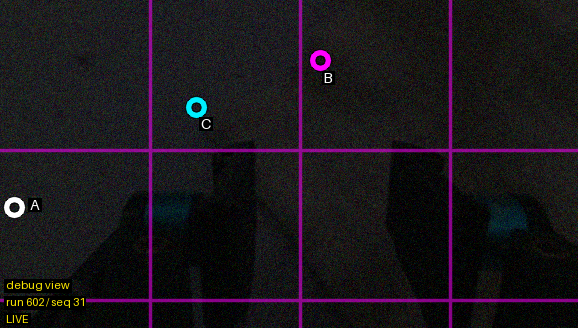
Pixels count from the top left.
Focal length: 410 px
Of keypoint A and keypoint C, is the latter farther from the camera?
Yes
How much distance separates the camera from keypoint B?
0.149 m
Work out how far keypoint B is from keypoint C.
0.048 m
